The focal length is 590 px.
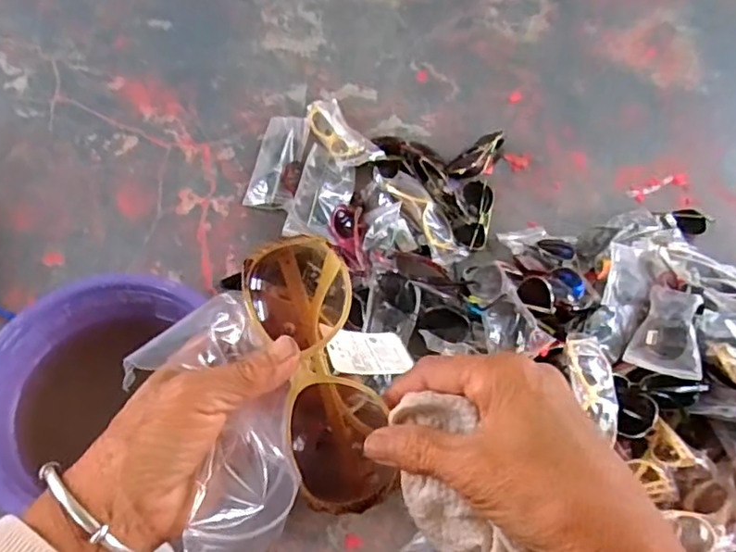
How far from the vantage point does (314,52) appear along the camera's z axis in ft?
3.728

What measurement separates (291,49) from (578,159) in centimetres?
57.1

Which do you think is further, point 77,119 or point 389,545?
point 77,119

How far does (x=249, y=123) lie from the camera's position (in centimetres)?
102.3

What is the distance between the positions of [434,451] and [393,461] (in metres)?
0.023

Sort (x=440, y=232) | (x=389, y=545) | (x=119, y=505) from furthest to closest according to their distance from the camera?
(x=440, y=232) → (x=389, y=545) → (x=119, y=505)

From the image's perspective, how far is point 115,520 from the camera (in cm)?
24.5

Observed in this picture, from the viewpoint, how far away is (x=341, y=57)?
3.704ft

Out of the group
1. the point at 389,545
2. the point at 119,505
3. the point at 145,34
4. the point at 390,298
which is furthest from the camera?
the point at 145,34

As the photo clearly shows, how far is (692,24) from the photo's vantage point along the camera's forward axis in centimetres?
126.9

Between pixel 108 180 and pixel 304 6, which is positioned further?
pixel 304 6

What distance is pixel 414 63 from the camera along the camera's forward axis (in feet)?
3.749

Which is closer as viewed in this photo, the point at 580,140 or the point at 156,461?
the point at 156,461

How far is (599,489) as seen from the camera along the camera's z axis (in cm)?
22.2

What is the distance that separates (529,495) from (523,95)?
100.5cm

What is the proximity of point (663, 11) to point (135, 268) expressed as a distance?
119.2cm

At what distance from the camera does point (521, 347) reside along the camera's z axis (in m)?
0.752

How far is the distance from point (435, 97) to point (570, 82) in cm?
26.1

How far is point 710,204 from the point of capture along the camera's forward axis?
104.0 cm

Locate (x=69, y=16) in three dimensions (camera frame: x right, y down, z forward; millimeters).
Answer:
(-599, -522, 1158)

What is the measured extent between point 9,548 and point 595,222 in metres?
0.926

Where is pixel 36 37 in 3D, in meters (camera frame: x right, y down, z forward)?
(-0.642, -0.462, 1.113)

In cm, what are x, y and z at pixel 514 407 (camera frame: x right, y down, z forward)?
(5.9, 5.3, 24.3)
